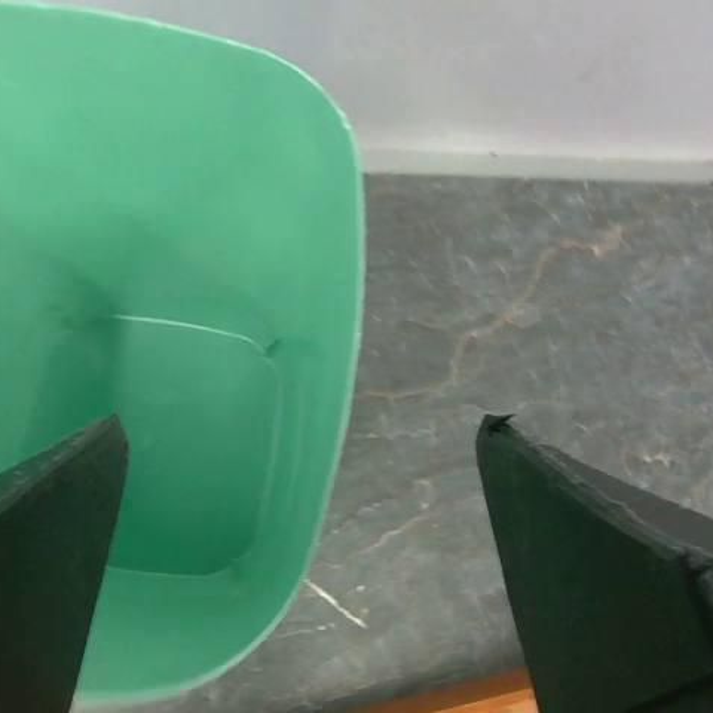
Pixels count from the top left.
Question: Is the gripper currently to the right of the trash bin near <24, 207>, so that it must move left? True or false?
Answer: true

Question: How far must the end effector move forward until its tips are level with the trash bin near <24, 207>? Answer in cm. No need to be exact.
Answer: 17

